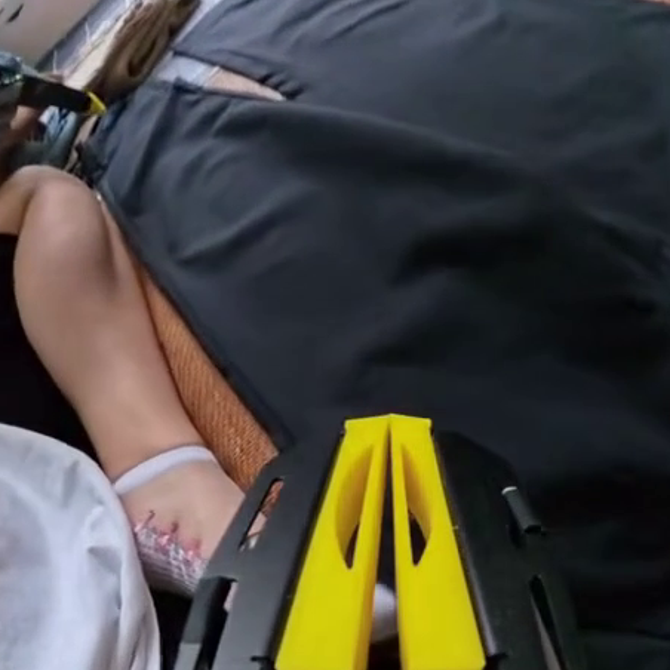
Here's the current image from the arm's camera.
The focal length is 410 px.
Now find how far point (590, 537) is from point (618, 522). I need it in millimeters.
25 millimetres
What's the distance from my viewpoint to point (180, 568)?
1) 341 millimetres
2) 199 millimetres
1)
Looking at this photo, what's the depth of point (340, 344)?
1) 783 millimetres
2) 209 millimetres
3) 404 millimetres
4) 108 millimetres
3)
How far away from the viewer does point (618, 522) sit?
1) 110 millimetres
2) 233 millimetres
2)
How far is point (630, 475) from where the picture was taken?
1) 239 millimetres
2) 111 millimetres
1)
